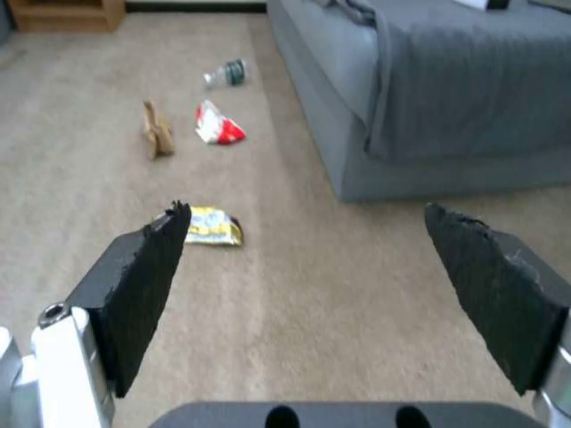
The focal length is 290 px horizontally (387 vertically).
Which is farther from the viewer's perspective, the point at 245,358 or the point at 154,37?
the point at 154,37

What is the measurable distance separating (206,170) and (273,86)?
48.1cm

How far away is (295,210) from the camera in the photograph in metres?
0.674

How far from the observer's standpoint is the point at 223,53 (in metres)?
1.317

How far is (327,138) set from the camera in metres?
0.727

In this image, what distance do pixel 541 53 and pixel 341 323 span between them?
20.34 inches

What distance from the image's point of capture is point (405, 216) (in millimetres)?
677

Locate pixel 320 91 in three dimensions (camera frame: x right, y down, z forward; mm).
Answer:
(89, -239, 746)

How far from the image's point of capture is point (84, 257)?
1.827ft

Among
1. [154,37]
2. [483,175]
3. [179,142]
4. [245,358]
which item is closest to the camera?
[245,358]

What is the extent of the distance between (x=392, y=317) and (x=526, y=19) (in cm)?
50.7

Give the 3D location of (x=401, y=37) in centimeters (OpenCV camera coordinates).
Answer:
(18.7, -21.7, 47.0)

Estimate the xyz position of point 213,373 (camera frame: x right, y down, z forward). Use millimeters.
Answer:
(-111, 180, 436)

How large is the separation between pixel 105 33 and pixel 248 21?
741 millimetres

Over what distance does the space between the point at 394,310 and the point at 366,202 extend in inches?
9.33

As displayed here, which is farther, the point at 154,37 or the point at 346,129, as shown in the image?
the point at 154,37

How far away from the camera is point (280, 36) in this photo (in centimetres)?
123.9

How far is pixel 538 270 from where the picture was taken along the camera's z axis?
0.081 m

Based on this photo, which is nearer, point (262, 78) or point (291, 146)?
point (291, 146)

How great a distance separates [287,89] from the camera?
3.605 ft

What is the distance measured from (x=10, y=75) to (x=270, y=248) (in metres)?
1.157

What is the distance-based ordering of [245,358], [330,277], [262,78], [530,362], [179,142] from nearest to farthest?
[530,362]
[245,358]
[330,277]
[179,142]
[262,78]

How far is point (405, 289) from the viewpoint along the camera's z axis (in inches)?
21.55
